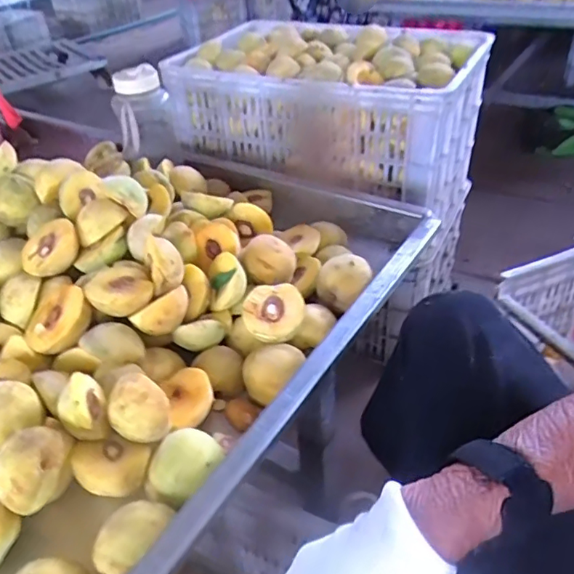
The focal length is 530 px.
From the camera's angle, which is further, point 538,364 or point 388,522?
point 538,364

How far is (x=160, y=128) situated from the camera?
827 mm

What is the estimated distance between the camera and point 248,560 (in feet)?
2.208

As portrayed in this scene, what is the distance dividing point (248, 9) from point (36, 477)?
265.8 centimetres

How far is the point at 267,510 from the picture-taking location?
557mm

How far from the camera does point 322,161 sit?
89.8cm

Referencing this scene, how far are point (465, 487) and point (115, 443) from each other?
0.301m

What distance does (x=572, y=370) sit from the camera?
29.45 inches

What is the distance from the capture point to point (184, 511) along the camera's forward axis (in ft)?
1.258

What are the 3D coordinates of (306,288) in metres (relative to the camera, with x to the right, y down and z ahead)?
(0.023, 0.002, 0.622)

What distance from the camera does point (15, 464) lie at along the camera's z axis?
1.311 feet

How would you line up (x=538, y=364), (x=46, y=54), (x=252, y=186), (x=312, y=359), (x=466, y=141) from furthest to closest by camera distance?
(x=46, y=54)
(x=466, y=141)
(x=252, y=186)
(x=312, y=359)
(x=538, y=364)

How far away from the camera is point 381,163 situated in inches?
32.52

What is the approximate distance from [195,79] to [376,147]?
323mm

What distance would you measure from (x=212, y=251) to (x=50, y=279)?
18.1 centimetres

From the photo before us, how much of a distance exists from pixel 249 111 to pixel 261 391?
21.19 inches

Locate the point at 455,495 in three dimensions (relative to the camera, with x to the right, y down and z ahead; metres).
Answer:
(0.093, 0.115, 0.291)

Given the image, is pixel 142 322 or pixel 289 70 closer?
pixel 142 322

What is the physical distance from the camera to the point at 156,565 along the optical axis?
35.9cm

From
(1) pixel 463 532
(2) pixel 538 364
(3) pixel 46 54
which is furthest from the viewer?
(3) pixel 46 54

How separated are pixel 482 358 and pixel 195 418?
257 mm

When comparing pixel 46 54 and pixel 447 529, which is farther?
pixel 46 54

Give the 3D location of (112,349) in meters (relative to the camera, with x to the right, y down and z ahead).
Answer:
(-0.164, 0.059, 0.498)
